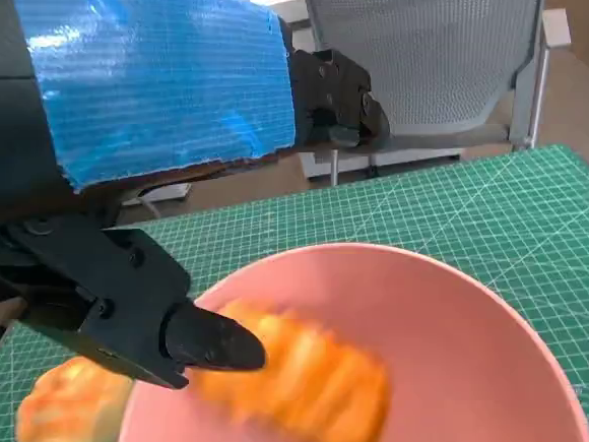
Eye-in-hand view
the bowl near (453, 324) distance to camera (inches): 8.6
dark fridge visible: No
